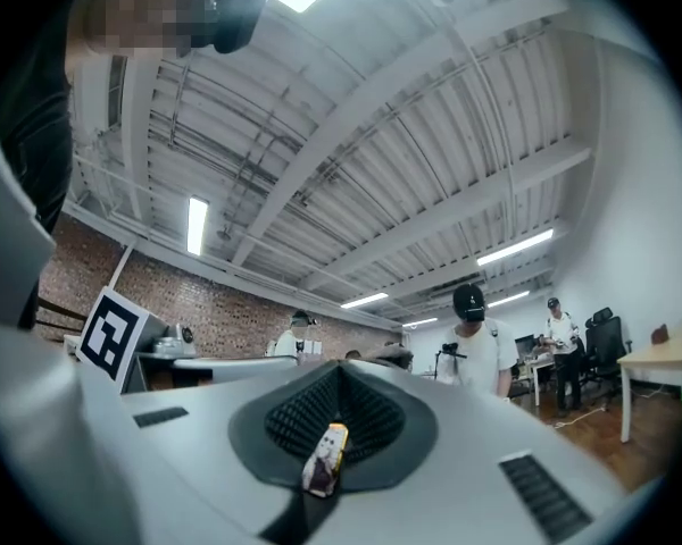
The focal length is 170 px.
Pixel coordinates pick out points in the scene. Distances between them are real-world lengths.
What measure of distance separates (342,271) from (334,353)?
243.8 centimetres

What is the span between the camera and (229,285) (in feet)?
9.956

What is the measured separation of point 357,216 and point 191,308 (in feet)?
10.489

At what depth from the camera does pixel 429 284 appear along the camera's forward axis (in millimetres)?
3449

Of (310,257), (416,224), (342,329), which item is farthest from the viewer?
(342,329)

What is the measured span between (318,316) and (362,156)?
12.178 feet

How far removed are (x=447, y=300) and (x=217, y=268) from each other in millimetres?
5213

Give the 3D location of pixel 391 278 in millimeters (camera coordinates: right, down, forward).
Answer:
(1167, 145, 3867)

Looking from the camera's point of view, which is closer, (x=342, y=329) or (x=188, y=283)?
(x=188, y=283)

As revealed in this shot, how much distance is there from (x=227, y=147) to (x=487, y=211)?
3418 millimetres

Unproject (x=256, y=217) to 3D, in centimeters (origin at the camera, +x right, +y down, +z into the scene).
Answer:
(-104.4, -68.2, 193.3)

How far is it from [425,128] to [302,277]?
351.2 centimetres

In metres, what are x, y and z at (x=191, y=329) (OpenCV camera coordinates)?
(-2.561, 0.990, 2.297)

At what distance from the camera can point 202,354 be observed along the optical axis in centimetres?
228.8

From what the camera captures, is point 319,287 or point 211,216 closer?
point 211,216

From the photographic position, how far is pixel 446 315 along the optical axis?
445.8 cm

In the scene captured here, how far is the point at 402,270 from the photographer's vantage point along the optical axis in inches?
138.64

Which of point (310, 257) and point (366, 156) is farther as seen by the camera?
point (310, 257)

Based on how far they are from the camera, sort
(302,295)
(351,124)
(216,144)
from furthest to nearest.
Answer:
(302,295), (216,144), (351,124)

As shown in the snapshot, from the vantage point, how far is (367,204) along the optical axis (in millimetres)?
2114

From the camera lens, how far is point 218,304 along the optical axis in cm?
280.1

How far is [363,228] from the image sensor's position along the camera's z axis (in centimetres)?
250.9

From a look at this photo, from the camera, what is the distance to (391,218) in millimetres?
2292
